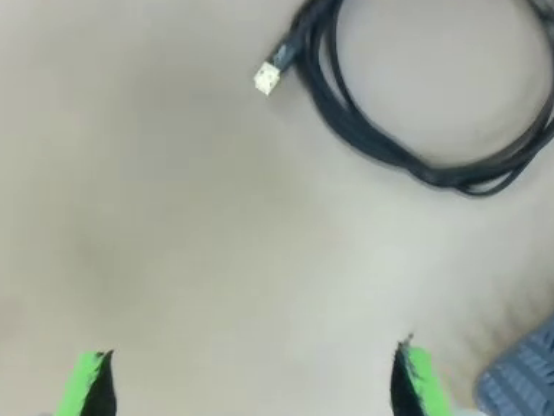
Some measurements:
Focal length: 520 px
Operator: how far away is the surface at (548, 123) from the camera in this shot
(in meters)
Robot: 0.285
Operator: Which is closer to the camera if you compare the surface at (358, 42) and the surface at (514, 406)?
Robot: surface at (514, 406)
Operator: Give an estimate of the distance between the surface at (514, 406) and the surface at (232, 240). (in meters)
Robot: 0.192
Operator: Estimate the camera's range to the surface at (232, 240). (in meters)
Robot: 0.310
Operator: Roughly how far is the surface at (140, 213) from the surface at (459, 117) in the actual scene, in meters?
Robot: 0.202
